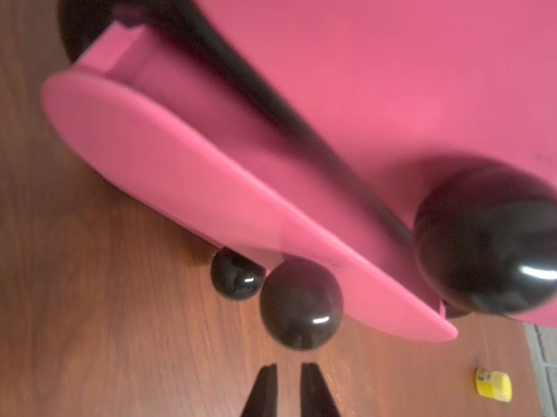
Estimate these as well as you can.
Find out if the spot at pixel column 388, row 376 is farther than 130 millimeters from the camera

yes

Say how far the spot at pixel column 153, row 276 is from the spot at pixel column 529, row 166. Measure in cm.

16 centimeters

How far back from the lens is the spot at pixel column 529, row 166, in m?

0.05 meters

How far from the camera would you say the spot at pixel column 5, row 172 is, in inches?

5 inches

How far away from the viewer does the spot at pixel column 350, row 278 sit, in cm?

9 centimeters

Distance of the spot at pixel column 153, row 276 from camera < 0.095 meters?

no

